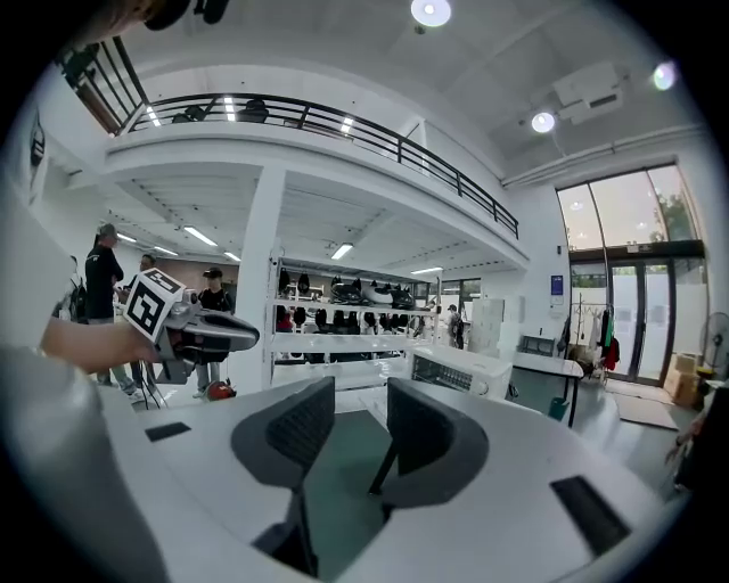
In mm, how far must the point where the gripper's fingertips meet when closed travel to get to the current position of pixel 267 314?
1463

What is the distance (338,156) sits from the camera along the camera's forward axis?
1.436 meters

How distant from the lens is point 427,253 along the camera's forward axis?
4.137 metres

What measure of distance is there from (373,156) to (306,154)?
675 mm

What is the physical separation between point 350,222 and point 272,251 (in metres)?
1.803

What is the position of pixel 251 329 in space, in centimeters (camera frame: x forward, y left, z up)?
(23.8, 17.3, -5.7)

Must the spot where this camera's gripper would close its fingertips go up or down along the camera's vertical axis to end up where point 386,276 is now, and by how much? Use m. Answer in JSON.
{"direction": "up", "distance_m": 0.266}

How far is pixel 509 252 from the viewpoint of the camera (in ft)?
9.270

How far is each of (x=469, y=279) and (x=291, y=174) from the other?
5.481 meters

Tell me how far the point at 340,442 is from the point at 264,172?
2429mm

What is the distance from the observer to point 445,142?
2.638 meters

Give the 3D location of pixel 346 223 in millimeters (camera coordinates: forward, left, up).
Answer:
(2869, 267, 1221)

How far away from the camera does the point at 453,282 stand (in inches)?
217.64

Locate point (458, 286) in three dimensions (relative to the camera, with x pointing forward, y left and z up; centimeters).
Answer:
(534.2, -325.4, 23.8)

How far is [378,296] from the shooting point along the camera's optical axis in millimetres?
1849

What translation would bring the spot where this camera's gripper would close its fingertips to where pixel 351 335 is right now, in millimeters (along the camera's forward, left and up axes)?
(2142, 136, -508)

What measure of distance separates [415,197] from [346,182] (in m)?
0.846

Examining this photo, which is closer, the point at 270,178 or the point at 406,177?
the point at 270,178

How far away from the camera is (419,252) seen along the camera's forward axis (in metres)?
4.082

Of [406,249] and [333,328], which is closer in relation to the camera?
[333,328]

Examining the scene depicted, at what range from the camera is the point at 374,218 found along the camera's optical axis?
8.661 feet

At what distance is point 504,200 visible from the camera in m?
3.400

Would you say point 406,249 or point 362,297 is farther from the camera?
point 406,249

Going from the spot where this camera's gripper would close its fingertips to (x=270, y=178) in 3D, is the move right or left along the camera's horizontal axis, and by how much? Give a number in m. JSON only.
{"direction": "left", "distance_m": 0.798}

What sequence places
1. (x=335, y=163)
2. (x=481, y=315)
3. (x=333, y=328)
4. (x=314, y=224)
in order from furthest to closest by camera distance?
(x=481, y=315) > (x=314, y=224) > (x=333, y=328) > (x=335, y=163)

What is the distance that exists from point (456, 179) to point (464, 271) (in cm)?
326.5

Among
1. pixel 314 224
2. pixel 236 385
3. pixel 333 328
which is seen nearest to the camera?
pixel 236 385
